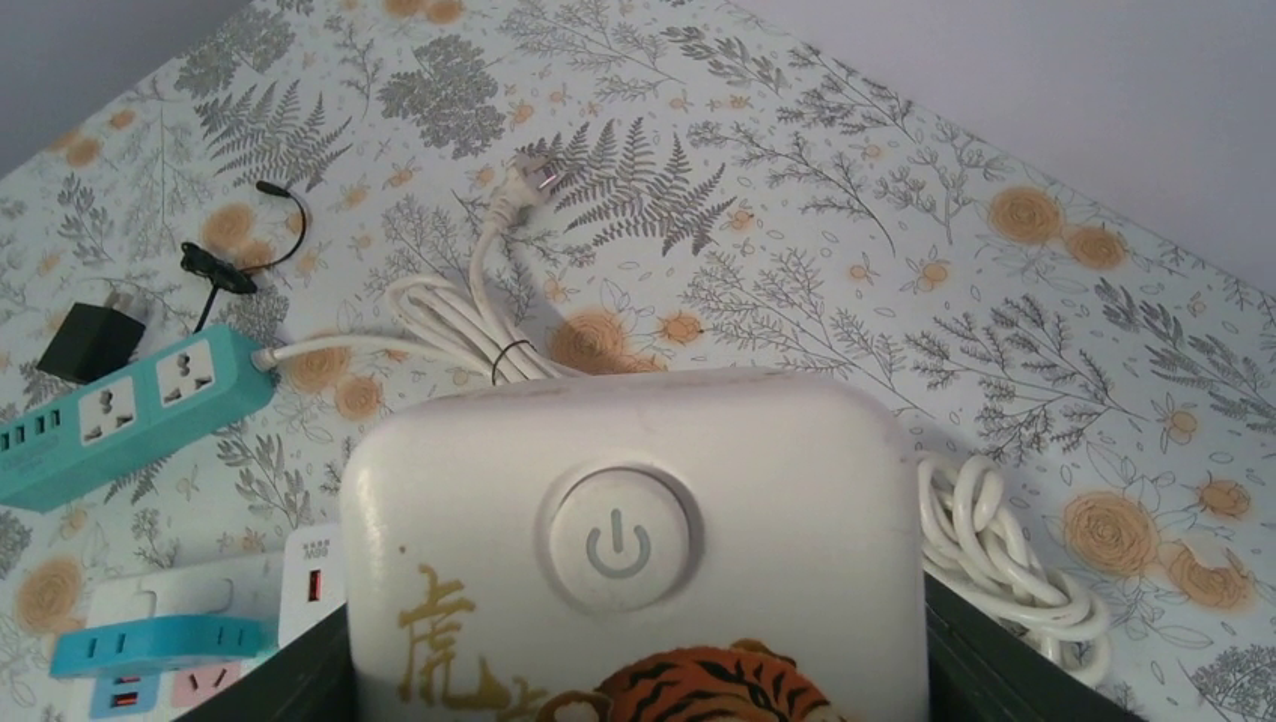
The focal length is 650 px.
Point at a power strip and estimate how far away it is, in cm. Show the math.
Location: (148, 409)
Edges: (106, 376), (148, 463)
Apparent span = sqrt((148 - 106)^2 + (463 - 376)^2) = 97 px
Real span: about 5.8 cm
Depth = focal length * real span / apparent span = 650 * 5.8 / 97 = 38.9 cm
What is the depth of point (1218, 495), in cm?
30.1
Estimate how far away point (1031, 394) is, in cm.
33.1
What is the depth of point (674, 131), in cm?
43.4
